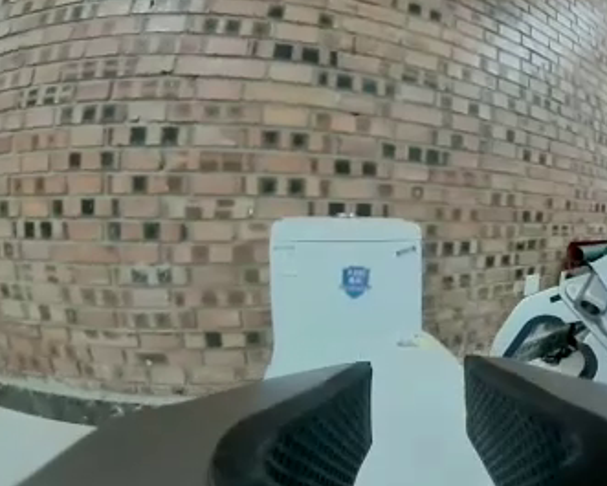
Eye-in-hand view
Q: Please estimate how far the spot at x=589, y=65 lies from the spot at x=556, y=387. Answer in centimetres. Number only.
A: 168.5
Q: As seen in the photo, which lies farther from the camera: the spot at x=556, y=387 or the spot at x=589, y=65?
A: spot at x=589, y=65
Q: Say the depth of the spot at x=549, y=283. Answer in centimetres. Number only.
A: 88.5
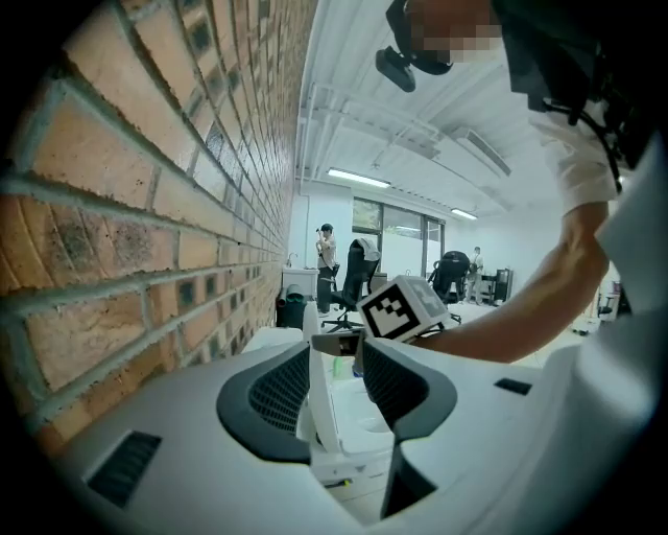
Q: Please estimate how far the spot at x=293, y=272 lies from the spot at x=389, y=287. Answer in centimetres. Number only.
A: 207.4
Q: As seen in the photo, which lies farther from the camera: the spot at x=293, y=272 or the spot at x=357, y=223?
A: spot at x=357, y=223
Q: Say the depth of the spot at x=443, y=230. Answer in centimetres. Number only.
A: 457.4
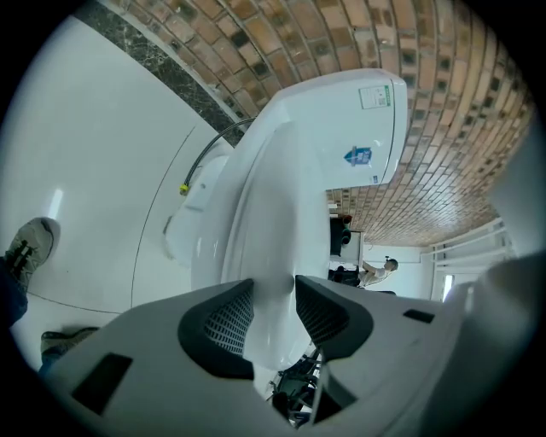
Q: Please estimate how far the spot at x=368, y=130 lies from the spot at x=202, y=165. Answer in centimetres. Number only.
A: 57.9
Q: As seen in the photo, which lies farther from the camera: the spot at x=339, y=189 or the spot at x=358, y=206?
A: spot at x=358, y=206
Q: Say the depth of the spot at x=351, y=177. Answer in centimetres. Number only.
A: 38.3
